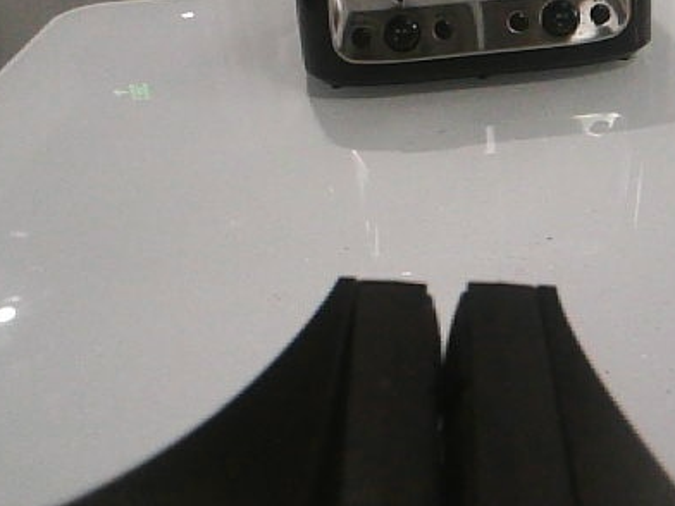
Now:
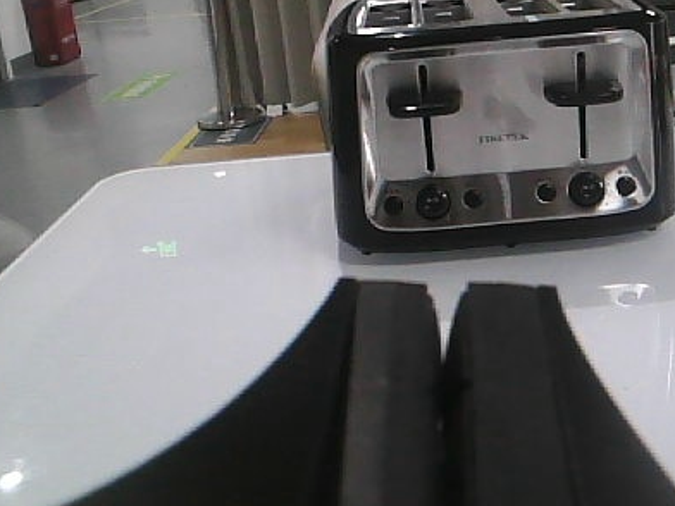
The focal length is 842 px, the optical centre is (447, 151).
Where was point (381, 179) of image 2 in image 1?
[347, 10]
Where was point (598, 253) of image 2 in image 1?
[570, 84]
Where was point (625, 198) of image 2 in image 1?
[600, 27]
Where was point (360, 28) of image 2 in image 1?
out of view
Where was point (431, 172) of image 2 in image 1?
[399, 2]
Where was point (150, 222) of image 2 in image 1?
[111, 59]
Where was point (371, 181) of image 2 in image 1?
[337, 12]
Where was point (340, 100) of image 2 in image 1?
out of view
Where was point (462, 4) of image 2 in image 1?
out of view
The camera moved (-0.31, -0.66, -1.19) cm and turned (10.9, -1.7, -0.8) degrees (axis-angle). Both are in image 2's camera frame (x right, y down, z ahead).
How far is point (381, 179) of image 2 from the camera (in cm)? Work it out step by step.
Match in image 1: (347, 10)
Lens distortion: small
Corrected for the turn = (347, 10) rotated by (-10.9, 1.7, 0.8) degrees = (374, 170)
Shift in y = 170 - 179 = -9 px, too small to triangulate
Depth by eye: about 62.4 cm
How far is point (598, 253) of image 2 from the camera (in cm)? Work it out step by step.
Match in image 1: (570, 84)
Lens distortion: small
Corrected for the turn = (570, 84) rotated by (-10.9, 1.7, 0.8) degrees = (596, 247)
Shift in y = 247 - 253 = -6 px, too small to triangulate
Depth by eye: about 63.0 cm
